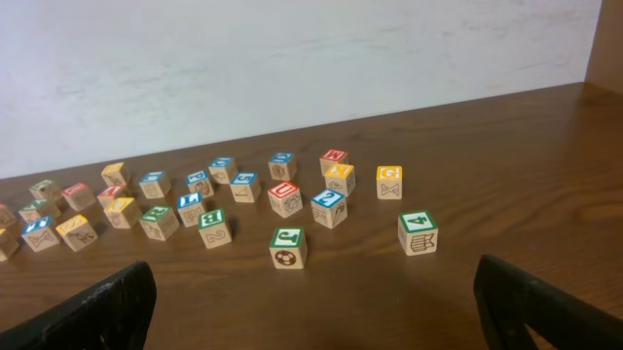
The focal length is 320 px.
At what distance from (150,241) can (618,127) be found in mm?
663

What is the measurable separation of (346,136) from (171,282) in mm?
361

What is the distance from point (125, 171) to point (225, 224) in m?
0.289

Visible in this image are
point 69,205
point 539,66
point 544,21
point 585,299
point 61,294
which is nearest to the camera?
point 585,299

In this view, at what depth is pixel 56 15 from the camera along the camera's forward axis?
1.652 ft

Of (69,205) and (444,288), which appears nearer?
(444,288)

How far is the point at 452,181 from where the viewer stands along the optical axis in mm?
405

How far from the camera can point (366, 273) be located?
303mm

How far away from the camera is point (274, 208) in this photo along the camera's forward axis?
40.1 centimetres

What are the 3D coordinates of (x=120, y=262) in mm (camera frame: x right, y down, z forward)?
(-221, 104, 368)

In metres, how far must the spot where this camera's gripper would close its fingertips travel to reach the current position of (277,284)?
0.227

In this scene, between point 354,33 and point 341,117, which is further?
point 341,117

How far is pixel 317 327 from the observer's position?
263 millimetres

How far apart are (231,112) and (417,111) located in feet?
1.173

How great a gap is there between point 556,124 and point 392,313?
430 mm

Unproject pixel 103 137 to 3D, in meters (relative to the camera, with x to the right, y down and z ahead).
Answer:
(-0.399, -0.070, 0.611)

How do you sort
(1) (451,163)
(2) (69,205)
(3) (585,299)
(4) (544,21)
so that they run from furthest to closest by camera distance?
(4) (544,21) → (2) (69,205) → (1) (451,163) → (3) (585,299)

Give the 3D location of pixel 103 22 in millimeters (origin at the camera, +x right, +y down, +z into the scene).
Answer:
(-335, -247, 512)

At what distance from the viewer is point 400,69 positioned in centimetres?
57.6

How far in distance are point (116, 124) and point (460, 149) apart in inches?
24.07

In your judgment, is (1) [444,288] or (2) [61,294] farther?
(2) [61,294]

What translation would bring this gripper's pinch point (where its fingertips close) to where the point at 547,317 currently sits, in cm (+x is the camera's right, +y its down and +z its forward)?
(5.1, -0.4, -2.9)

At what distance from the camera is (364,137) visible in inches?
21.54

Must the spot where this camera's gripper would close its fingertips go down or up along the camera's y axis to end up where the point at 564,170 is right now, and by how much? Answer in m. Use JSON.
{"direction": "up", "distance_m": 0.038}

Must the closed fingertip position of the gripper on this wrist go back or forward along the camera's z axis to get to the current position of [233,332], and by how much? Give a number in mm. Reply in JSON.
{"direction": "forward", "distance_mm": 175}

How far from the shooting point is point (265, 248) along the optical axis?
13.87 inches

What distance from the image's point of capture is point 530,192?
36.5 centimetres
